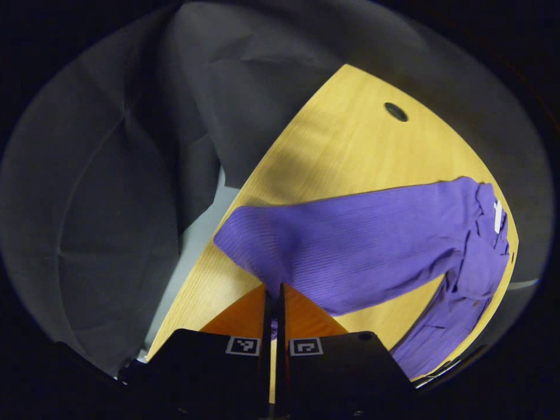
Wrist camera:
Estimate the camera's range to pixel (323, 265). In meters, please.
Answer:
Maybe 0.167 meters.
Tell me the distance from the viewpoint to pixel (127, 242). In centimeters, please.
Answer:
Close to 31.4 centimeters.
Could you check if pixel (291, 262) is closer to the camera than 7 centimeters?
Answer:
Nope.
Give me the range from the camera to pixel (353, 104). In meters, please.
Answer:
It's about 0.252 meters away.
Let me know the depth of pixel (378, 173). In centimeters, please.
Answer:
22.1 centimeters.
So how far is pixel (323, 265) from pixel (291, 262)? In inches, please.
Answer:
Roughly 1.2 inches in a straight line.
